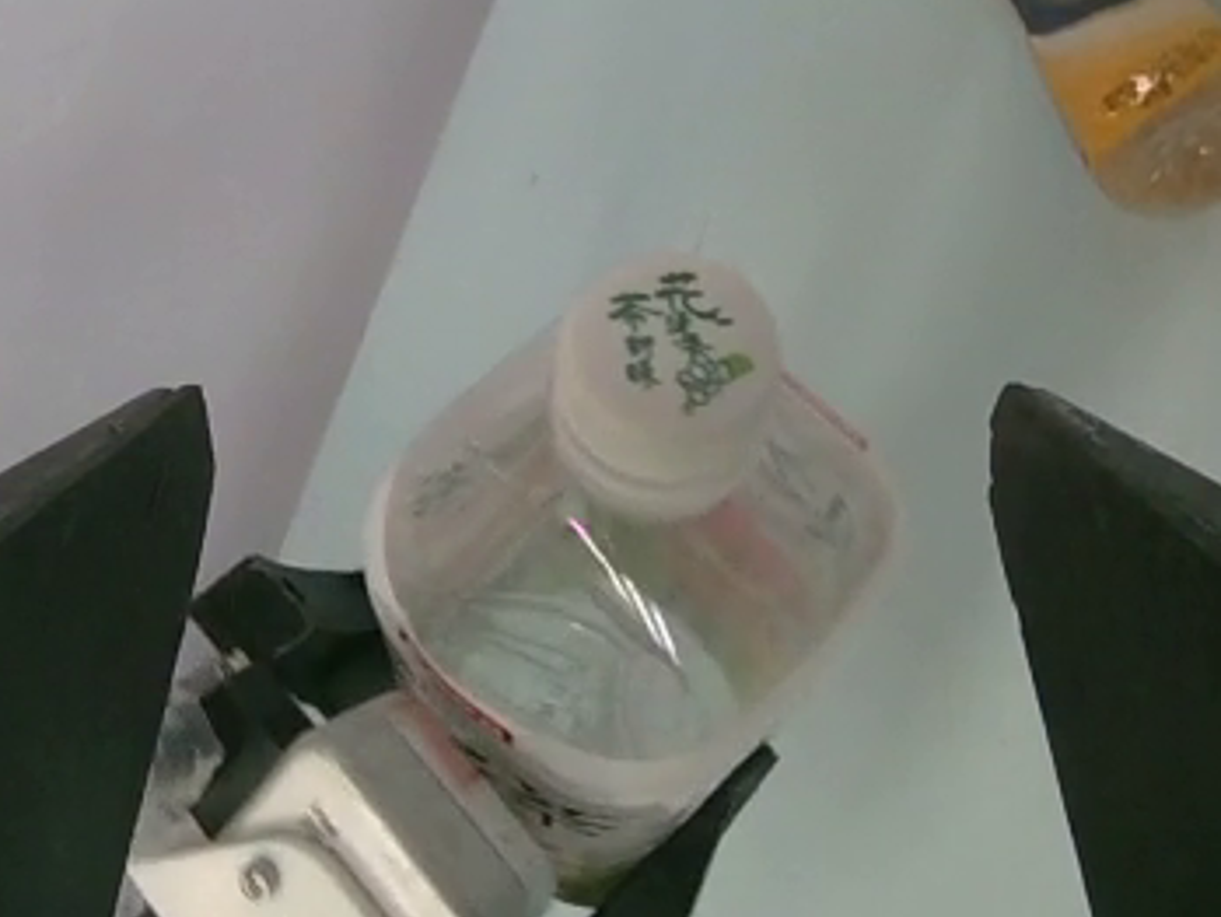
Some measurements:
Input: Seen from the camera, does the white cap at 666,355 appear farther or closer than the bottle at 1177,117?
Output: closer
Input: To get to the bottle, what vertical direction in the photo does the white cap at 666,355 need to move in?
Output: up
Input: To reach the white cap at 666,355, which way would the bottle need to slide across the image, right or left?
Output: left
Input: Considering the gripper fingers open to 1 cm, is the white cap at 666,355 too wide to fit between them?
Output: yes
